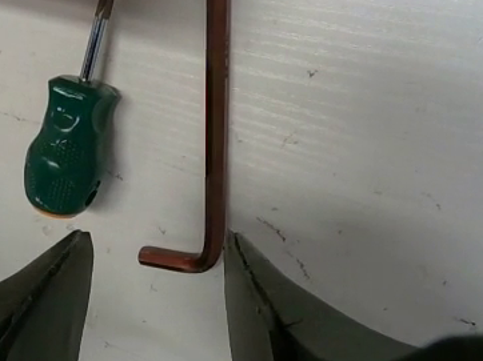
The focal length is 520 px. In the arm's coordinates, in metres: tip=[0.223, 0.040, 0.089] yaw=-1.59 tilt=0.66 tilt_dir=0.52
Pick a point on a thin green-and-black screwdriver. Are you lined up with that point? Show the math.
Thin green-and-black screwdriver: at (67, 156)
Spot straight below the gripper: (234, 166)
Gap right in the picture ≈ -0.064 m
Gap up in the picture ≈ 0.005 m
Picture right, in the arm's axes = (cos(yaw), sin(yaw)) = (cos(-1.59), sin(-1.59)) = (-0.019, -1.000)
Picture up, in the arm's axes = (-sin(yaw), cos(yaw)) = (1.000, -0.019)
Move = gap right × picture right + gap up × picture up = -0.064 × (-0.019, -1.000) + 0.005 × (1.000, -0.019) = (0.006, 0.064) m
New position = tip + move = (0.223, 0.040) + (0.006, 0.064) = (0.229, 0.104) m
Distance to move = √(0.006² + 0.064²) = 0.064 m
Lined up (within 0.02 m)? 0.064 ≥ 0.02, so no
